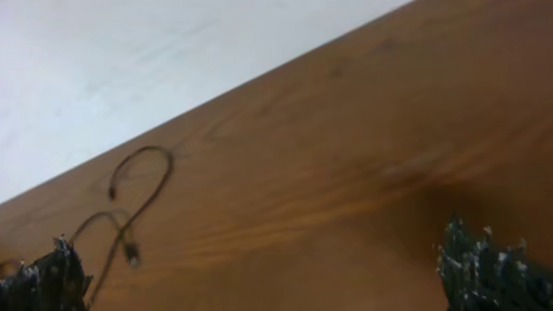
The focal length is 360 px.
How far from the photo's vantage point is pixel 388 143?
1.512 ft

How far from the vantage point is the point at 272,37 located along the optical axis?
0.62 m

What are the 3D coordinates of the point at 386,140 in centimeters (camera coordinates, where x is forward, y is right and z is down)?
(46.5, 13.9, -2.0)

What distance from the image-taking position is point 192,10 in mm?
565

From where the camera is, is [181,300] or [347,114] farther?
[347,114]

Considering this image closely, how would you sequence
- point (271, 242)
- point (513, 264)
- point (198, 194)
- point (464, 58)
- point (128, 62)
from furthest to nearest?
point (128, 62) > point (198, 194) > point (464, 58) > point (271, 242) > point (513, 264)

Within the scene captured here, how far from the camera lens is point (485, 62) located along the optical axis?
0.47m

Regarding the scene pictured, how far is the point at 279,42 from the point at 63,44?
372mm

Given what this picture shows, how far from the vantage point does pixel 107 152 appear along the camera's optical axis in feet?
2.50

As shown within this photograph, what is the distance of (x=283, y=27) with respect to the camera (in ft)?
1.98

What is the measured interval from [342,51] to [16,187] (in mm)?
816

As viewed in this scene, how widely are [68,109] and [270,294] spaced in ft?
1.79

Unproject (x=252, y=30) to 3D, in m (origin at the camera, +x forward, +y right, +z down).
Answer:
(0.603, -0.041, -0.213)

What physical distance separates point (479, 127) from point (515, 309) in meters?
0.40

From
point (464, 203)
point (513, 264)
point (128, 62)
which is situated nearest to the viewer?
point (513, 264)

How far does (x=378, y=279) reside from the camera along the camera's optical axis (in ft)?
1.22

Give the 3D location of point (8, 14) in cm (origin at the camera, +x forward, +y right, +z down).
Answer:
(53.6, -43.2, -22.6)

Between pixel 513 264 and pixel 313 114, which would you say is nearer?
pixel 513 264

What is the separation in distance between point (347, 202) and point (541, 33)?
1.044 ft

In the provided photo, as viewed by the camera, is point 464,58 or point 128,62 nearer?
point 464,58

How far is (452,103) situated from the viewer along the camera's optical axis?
1.489ft

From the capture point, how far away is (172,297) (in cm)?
46.9
